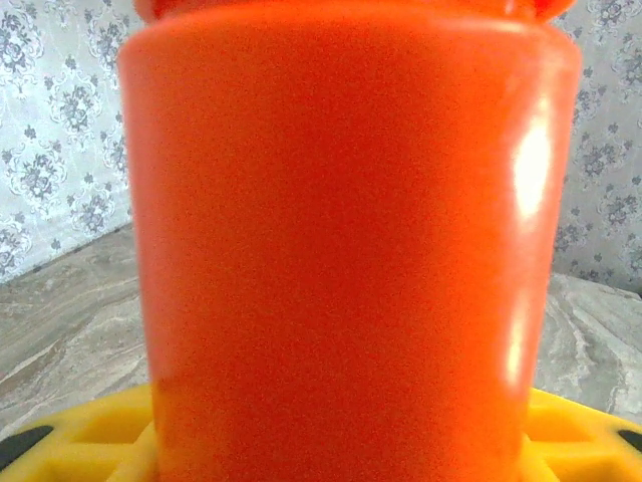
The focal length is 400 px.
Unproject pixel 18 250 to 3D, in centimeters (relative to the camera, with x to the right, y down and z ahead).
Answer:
(-32.9, 1.0, 41.6)

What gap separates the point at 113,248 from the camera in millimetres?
493

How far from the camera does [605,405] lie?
0.36 meters

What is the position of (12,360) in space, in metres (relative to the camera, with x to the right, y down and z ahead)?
(-0.260, 0.099, 0.323)

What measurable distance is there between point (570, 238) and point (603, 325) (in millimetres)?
191

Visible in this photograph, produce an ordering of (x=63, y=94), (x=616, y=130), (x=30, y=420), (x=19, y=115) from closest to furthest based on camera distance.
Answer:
(x=30, y=420)
(x=19, y=115)
(x=63, y=94)
(x=616, y=130)

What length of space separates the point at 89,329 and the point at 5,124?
214mm

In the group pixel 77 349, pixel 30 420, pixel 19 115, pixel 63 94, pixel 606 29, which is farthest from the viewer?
pixel 606 29

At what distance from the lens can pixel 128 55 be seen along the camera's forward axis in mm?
47

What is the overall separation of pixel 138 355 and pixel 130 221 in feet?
0.91

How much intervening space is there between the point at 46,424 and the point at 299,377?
0.05 m

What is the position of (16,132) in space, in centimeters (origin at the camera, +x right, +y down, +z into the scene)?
(-30.7, -10.9, 38.6)

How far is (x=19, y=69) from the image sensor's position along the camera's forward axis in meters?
0.38

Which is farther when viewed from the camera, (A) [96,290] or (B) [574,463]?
(A) [96,290]

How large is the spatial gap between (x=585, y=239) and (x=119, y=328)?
2.182ft

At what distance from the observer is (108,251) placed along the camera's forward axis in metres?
0.48

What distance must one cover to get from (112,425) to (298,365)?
0.140ft

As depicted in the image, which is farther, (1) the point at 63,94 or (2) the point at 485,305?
(1) the point at 63,94

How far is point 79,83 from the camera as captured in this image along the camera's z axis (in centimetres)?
43.6

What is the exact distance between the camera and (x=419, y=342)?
0.04 metres

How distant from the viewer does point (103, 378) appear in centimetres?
31.9

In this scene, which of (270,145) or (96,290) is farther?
(96,290)

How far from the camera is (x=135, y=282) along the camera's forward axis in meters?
0.44
